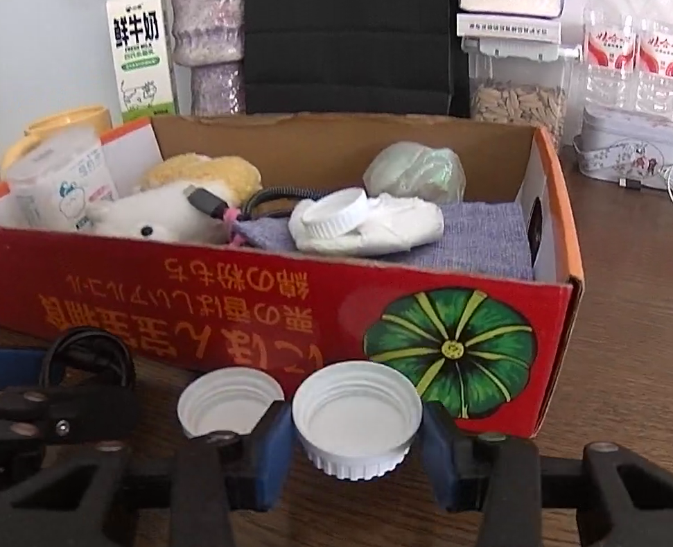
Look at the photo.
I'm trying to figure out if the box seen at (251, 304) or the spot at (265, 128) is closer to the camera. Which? The box seen at (251, 304)
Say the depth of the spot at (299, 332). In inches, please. 7.3 inches
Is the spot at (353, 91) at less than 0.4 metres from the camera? No
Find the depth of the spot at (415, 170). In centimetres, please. 30.4 centimetres
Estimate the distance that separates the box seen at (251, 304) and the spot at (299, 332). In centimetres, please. 2.0 centimetres
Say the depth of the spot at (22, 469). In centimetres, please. 9.9 centimetres
